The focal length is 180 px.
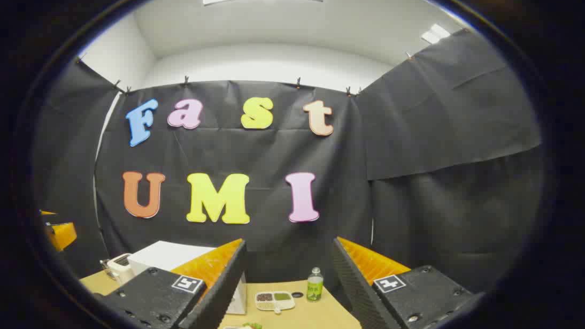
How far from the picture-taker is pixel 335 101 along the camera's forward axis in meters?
1.112

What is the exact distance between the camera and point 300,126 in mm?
1001

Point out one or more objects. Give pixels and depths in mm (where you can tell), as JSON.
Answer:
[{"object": "green bottle", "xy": [315, 285], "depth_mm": 479}, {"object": "small pale appliance", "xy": [119, 266]}]

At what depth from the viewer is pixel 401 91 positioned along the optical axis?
718 millimetres

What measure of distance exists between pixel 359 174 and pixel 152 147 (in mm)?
1243

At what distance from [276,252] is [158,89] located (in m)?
1.391

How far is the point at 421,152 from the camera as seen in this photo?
0.599m

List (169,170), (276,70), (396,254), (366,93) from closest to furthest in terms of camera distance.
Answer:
1. (396,254)
2. (169,170)
3. (366,93)
4. (276,70)

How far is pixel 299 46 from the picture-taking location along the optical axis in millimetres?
1511

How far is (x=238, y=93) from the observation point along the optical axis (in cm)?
102.1

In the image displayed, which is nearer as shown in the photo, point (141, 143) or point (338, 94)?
point (141, 143)

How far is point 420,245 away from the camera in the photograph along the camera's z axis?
0.506 m

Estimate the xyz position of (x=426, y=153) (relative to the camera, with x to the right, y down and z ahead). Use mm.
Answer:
(583, -65, 570)

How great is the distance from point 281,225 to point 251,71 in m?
1.295

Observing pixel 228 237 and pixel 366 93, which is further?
pixel 366 93

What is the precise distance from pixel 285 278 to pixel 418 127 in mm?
1091

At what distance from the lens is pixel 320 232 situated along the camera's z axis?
83.1cm

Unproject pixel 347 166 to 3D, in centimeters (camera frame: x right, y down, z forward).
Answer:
(31.7, 0.8, 95.8)
